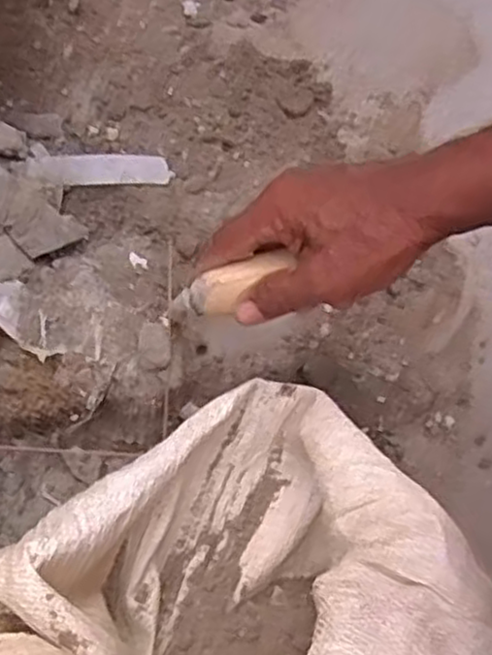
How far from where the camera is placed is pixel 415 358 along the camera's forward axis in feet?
1.947

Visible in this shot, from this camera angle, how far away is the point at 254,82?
2.110ft

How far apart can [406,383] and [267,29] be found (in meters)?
0.324

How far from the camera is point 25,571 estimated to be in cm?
38.5

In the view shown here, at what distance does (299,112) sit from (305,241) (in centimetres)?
25.6

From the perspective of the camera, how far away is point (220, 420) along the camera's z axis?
479mm

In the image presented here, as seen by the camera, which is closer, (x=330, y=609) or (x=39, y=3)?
(x=330, y=609)

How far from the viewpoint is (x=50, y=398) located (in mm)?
485

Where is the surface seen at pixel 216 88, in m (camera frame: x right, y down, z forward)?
(-0.025, -0.196, 0.642)

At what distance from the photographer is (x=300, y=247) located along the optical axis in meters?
0.422

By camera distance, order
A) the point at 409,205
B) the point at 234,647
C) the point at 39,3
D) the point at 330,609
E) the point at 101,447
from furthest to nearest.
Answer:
the point at 39,3
the point at 101,447
the point at 234,647
the point at 409,205
the point at 330,609

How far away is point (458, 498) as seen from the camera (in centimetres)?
56.4

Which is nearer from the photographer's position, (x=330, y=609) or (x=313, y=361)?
(x=330, y=609)

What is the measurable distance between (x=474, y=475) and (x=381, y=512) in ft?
0.597

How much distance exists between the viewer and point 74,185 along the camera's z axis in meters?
0.589

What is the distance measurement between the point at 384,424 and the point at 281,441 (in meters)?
0.084

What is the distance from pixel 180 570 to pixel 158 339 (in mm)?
165

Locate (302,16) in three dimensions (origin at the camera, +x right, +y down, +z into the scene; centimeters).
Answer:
(4.7, -26.4, 67.5)

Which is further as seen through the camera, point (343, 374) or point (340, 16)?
point (340, 16)

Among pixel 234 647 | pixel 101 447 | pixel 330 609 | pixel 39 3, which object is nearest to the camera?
pixel 330 609

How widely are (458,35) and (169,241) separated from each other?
0.312 m

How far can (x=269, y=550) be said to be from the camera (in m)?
0.508

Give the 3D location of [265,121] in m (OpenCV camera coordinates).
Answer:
(0.015, -0.168, 0.637)
